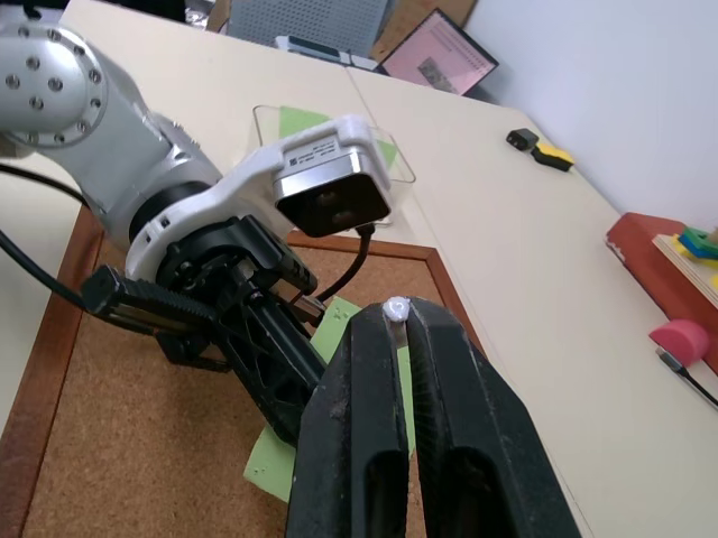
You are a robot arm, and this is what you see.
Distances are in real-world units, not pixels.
point x=426, y=58 to point x=49, y=237 straight line: 91.8 centimetres.
point x=49, y=237 depth from viewpoint: 28.2 centimetres.
sensor-to-point x=39, y=92 distance: 17.9 centimetres.
